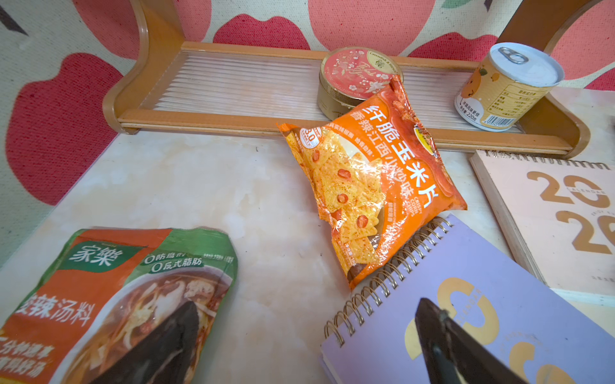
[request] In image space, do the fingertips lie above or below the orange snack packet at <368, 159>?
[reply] The fingertips appear below the orange snack packet at <368, 159> in the image.
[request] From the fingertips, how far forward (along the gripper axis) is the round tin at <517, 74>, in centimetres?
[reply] Something like 19 centimetres.
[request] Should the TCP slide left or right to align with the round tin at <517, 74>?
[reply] That's right.
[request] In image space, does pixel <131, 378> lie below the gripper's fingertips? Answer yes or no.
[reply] Yes.
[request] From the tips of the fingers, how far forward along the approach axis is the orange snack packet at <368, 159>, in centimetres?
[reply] 9 centimetres from the fingertips.
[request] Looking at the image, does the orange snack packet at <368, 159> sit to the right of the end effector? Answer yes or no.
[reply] yes
